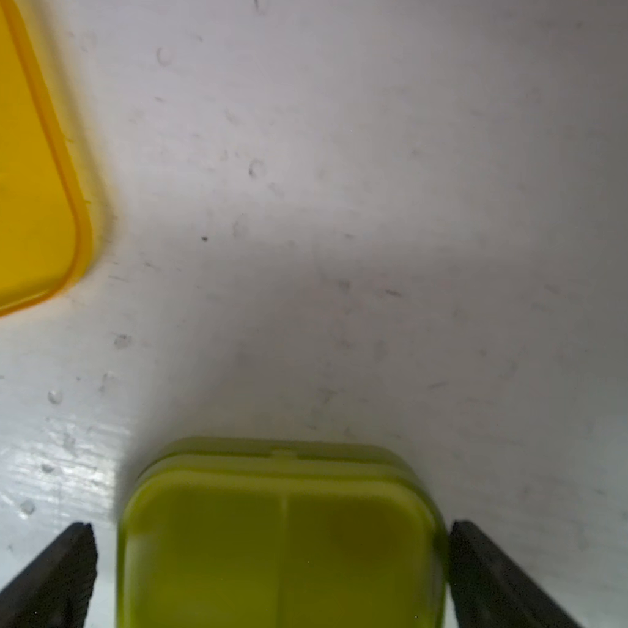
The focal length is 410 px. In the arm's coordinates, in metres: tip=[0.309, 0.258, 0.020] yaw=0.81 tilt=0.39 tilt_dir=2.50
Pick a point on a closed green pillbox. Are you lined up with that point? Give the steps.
Closed green pillbox: at (281, 570)
Going straight down, the gripper lands at: (273, 544)
Error right in the image ~ 0.003 m
Error up in the image ~ 0.001 m
Image right, in the arm's axes = (cos(yaw), sin(yaw)) = (cos(0.81), sin(0.81)) = (0.689, 0.724)
Image up, in the arm's axes = (-sin(yaw), cos(yaw)) = (-0.724, 0.689)
Move = error right * image right + error up * image up = 0.003 * (0.689, 0.724) + 0.001 * (-0.724, 0.689) = (0.001, 0.003) m
Goal = tip + move = (0.309, 0.258) + (0.001, 0.003) = (0.310, 0.261) m
Length of the move = sqrt(0.001**2 + 0.003**2) = 0.003 m
Lined up (within 0.02 m)? 0.003 < 0.02, so yes
